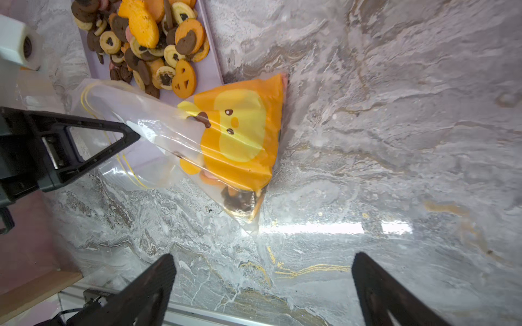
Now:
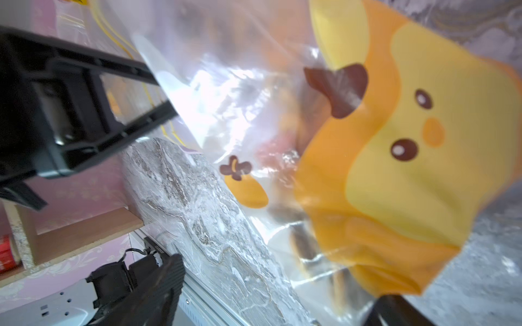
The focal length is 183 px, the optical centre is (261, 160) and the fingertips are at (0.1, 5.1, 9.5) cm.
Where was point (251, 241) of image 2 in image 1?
[190, 227]
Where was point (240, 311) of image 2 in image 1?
[192, 301]
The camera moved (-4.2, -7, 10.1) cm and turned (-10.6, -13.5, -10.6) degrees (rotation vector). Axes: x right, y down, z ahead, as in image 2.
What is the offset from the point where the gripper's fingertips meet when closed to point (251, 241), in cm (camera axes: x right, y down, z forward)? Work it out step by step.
Same point in image 1: (190, 227)
Lens distortion: small
Corrected for the turn = (190, 227) rotated by (10.6, 13.5, 10.6) degrees = (231, 179)
Shift in y = 179 - 241 = -62 px
Pixels from centre = 179 - 160 = 19 px
Depth = (focal length * move down - pixels from centre * move ahead) / shift = (183 * (-7) - 19 * 10.1) / (-62) = (-1281 - 191.9) / (-62) = -1472.9 / (-62) = 23.8 cm
Right of the camera ~ -1.2 cm
Down from the camera ~ 9.8 cm
Offset = (right, down, depth) - fingertips = (-1.2, 9.8, 23.8) - (0.1, 5.1, 9.5) = (-1.3, 4.7, 14.3) cm
Between the fingers? no
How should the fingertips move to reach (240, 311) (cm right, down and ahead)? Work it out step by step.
Same point in image 1: (192, 301)
Lens distortion: small
Corrected for the turn = (192, 301) rotated by (10.6, 13.5, 10.6) degrees = (225, 238)
Shift in y = 238 - 311 = -73 px
Pixels from centre = 238 - 160 = 78 px
Depth = (focal length * move down - pixels from centre * move ahead) / shift = (183 * (-7) - 78 * 10.1) / (-73) = (-1281 - 787.8) / (-73) = -2068.8 / (-73) = 28.3 cm
Right of the camera ~ -3.2 cm
Down from the camera ~ 21.9 cm
Offset = (right, down, depth) - fingertips = (-3.2, 21.9, 28.3) - (0.1, 5.1, 9.5) = (-3.3, 16.8, 18.8) cm
Between the fingers? no
